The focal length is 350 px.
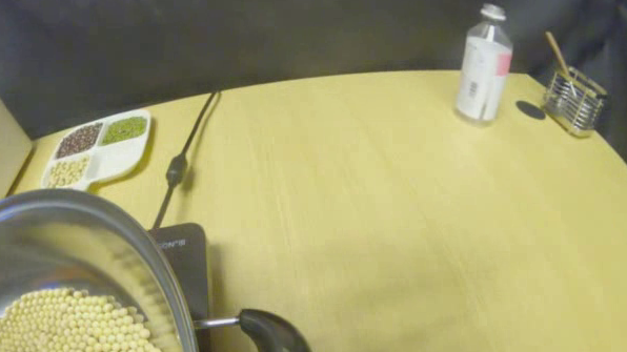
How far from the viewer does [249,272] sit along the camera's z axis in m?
0.264

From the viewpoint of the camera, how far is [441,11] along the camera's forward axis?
0.463 metres

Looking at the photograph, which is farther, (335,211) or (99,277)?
(335,211)

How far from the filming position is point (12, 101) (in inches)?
14.03

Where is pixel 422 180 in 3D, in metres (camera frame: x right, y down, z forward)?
(0.116, 0.002, 0.345)

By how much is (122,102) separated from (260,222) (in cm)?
36.6

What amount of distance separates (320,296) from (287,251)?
0.181 ft

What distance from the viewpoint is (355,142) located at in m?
0.398

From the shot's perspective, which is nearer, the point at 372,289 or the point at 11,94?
the point at 372,289

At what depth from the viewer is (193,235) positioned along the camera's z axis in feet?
0.748

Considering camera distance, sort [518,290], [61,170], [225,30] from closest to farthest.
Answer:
[518,290] → [61,170] → [225,30]

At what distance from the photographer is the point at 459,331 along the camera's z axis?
216 mm

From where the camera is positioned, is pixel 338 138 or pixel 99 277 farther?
pixel 338 138

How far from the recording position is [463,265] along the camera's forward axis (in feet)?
0.860

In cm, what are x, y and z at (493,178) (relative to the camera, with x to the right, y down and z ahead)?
(20.8, -0.6, 34.6)

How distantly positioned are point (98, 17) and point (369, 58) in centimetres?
42.3

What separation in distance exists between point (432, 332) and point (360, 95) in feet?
1.242

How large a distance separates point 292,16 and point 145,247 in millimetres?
442

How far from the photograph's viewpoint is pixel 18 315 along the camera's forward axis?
15.3 cm

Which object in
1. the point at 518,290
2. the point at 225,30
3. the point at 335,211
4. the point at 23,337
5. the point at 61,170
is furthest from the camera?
the point at 225,30

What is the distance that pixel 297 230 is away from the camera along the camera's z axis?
298 millimetres

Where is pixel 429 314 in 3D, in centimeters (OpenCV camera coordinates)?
(9.5, 11.5, 22.9)

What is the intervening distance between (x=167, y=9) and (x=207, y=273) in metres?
0.415
